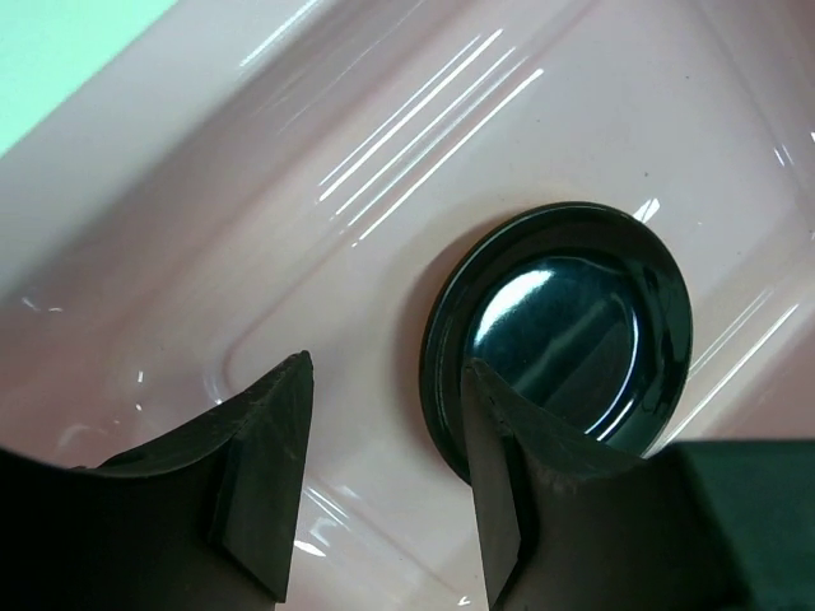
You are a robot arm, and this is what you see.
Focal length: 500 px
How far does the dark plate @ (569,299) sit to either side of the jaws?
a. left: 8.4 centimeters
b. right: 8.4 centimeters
b
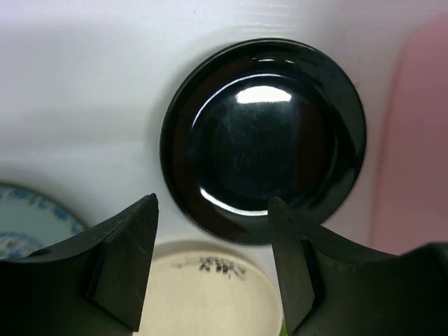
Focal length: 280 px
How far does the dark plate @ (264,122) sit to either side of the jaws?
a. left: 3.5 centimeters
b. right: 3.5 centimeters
b
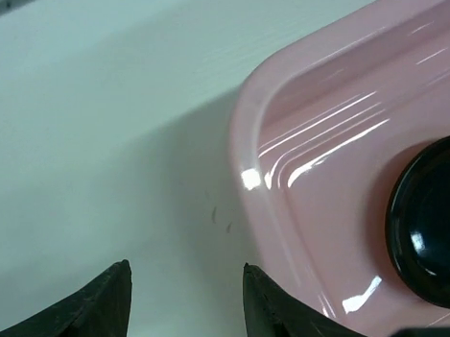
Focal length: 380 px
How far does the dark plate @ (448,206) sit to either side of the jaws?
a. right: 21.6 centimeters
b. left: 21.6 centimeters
a
